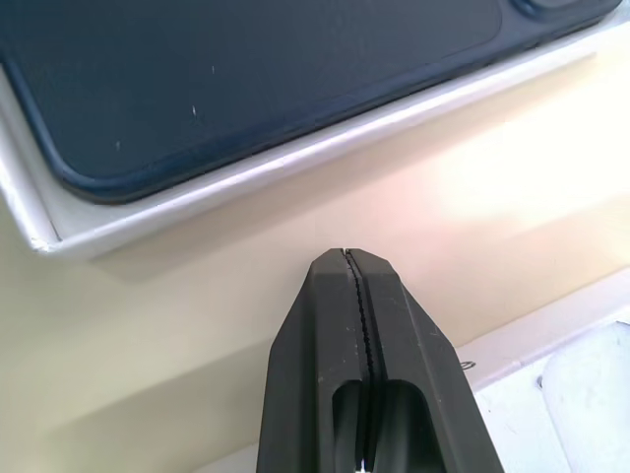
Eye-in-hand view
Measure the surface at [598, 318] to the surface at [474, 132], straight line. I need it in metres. approximately 0.061 metres
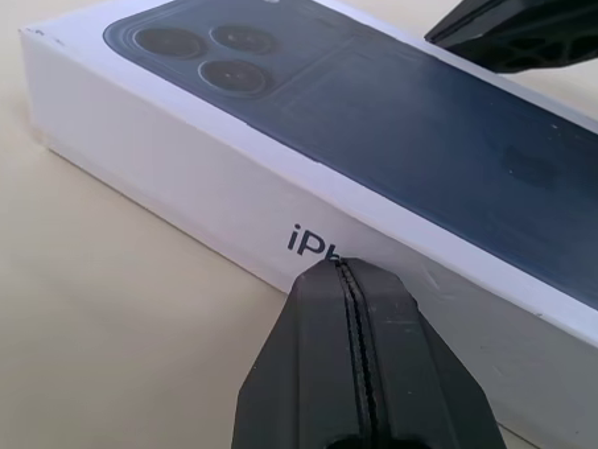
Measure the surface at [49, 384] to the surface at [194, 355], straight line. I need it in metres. approximately 0.026 metres
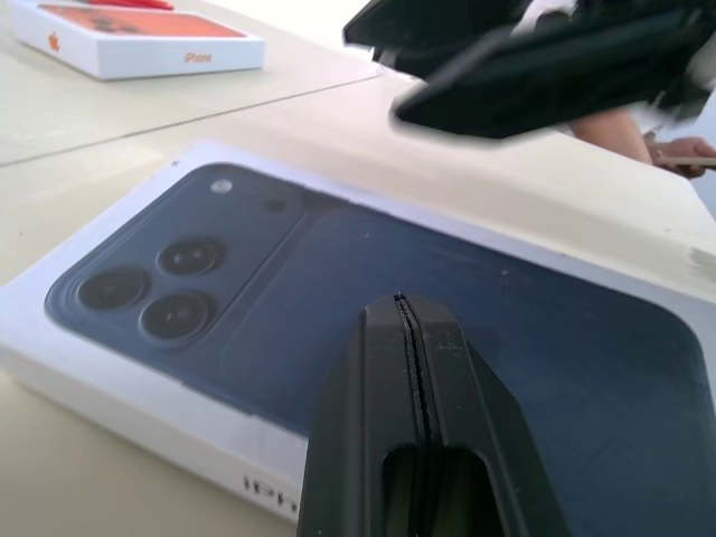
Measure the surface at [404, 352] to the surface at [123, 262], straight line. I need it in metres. approximately 0.084 metres
